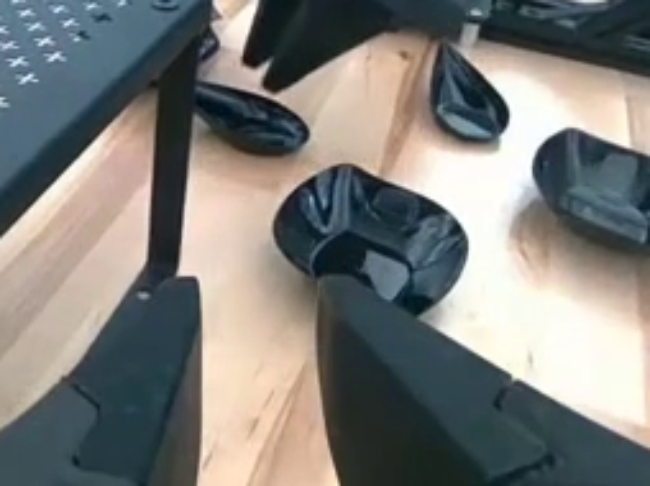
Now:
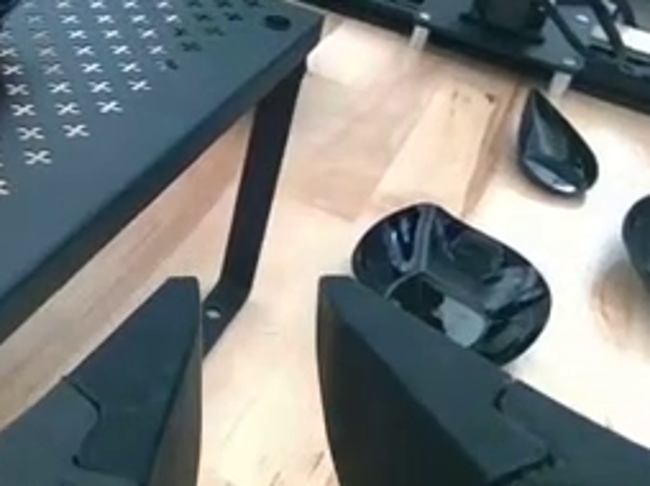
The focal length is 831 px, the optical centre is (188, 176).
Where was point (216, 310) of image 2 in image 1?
[147, 291]
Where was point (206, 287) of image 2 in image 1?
[134, 271]
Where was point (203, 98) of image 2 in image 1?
[90, 85]
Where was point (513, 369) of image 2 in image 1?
[439, 314]
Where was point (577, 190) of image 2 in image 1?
[491, 136]
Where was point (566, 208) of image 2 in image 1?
[481, 154]
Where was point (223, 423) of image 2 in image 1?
hidden
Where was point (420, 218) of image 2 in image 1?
[338, 180]
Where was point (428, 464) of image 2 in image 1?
on the gripper
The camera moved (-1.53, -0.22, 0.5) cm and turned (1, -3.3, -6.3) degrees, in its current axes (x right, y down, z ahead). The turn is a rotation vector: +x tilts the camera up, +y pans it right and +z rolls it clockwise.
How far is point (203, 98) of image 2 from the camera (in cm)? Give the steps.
Same point in image 1: (90, 85)
Lens distortion: small
Without the rotation = (90, 85) rotated by (-1, 3.3, 6.3) degrees = (148, 93)
Disparity in x = 148 - 203 = -55 px
Pixels from centre = 148 - 188 = -40 px
Depth = (focal length × move right - pixels from centre × move ahead) / disparity = (831 × (-1.53) - (-40) × 0.5) / (-55) = (-1271.43 - (-20)) / (-55) = -1251.43 / (-55) = 22.8 cm
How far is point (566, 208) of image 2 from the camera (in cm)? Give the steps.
Same point in image 1: (481, 154)
Lens distortion: small
Without the rotation = (481, 154) rotated by (-1, 3.3, 6.3) degrees = (536, 204)
Disparity in x = 536 - 566 = -30 px
Pixels from centre = 536 - 188 = 348 px
Depth = (focal length × move right - pixels from centre × move ahead) / disparity = (831 × (-1.53) - 348 × 0.5) / (-30) = (-1271.43 - 174) / (-30) = -1445.43 / (-30) = 48.2 cm
